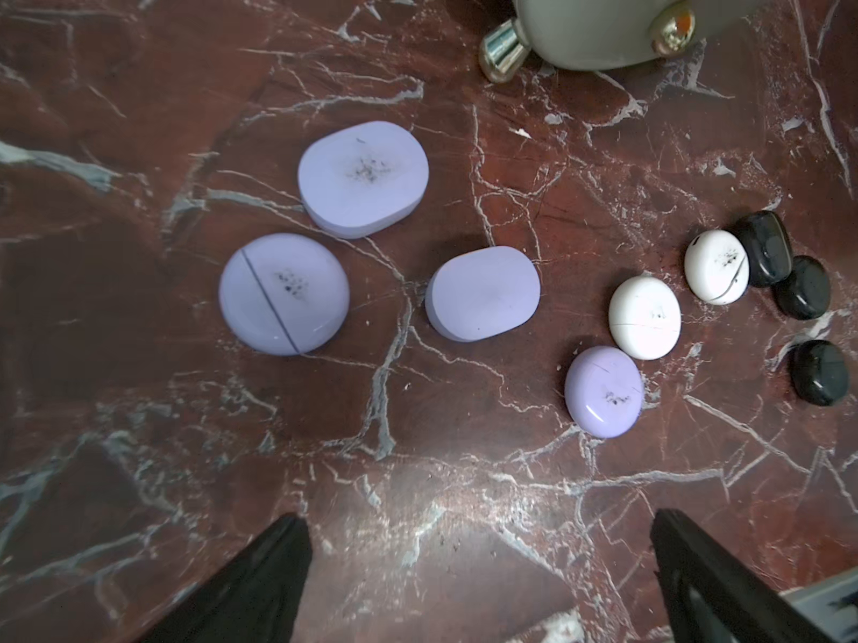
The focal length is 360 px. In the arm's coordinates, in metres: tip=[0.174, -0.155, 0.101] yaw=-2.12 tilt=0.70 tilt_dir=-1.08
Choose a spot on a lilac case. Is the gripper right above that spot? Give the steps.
Lilac case: at (482, 290)
Where the gripper would land: (406, 450)
Gap right in the image: about 0.029 m
Gap up in the image: about 0.074 m
Image right, in the arm's axes = (cos(yaw), sin(yaw)) = (cos(-2.12), sin(-2.12)) = (-0.522, -0.853)
Image up, in the arm's axes = (-sin(yaw), cos(yaw)) = (0.853, -0.522)
Move = gap right * image right + gap up * image up = 0.029 * (-0.522, -0.853) + 0.074 * (0.853, -0.522) = (0.048, -0.063) m
Goal = tip + move = (0.174, -0.155) + (0.048, -0.063) = (0.222, -0.218) m
Distance to move = sqrt(0.048^2 + (-0.063)^2) = 0.079 m
Lined up (within 0.02 m)? 0.079 >= 0.02, so no
